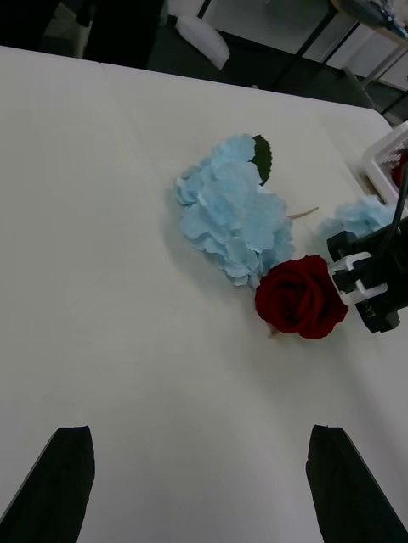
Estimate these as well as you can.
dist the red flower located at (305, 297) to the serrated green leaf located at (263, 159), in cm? 16.3 cm.
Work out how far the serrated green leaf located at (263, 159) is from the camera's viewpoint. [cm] 37.6 cm.
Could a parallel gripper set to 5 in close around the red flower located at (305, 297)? Yep.
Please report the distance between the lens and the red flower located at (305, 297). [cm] 33.2 cm.
